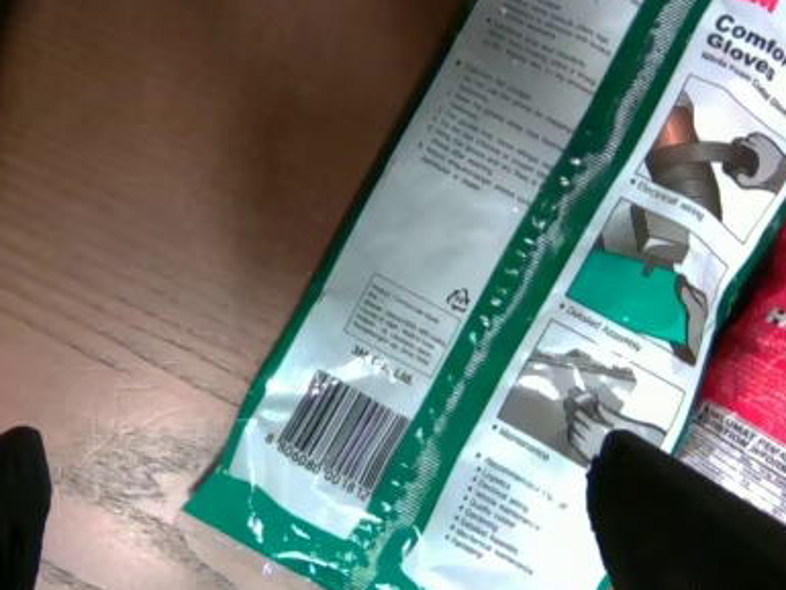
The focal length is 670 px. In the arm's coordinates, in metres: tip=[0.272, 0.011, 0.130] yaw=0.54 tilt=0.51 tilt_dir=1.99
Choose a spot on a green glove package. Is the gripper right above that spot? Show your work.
Green glove package: pixel (689, 7)
Where the gripper would land: (280, 355)
Gap right in the picture ≈ 0.136 m
Gap up in the picture ≈ 0.119 m
Picture right, in the arm's axes = (cos(yaw), sin(yaw)) = (cos(0.54), sin(0.54)) = (0.858, 0.514)
Picture up, in the arm's axes = (-sin(yaw), cos(yaw)) = (-0.514, 0.858)
Move = gap right × picture right + gap up × picture up = 0.136 × (0.858, 0.514) + 0.119 × (-0.514, 0.858) = (0.056, 0.172) m
Target = tip + move = (0.272, 0.011) + (0.056, 0.172) = (0.328, 0.183) m
Distance to move = √(0.056² + 0.172²) = 0.181 m
Lined up (within 0.02 m)? 0.181 ≥ 0.02, so no
